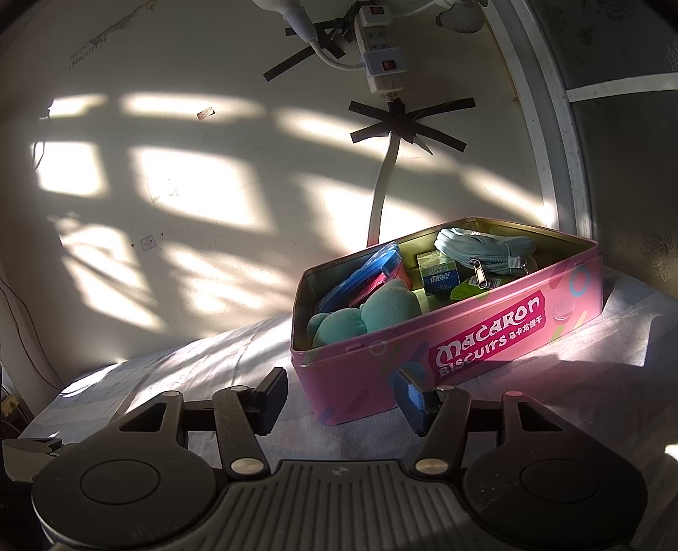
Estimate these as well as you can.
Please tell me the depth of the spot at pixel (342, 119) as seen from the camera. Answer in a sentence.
The camera sees the spot at pixel (342, 119) at a depth of 45 cm.

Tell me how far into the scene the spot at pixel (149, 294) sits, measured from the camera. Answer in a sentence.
The camera's distance to the spot at pixel (149, 294) comes out to 54 cm.

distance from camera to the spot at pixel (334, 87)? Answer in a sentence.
From the look of it, the spot at pixel (334, 87) is 43 cm from the camera.

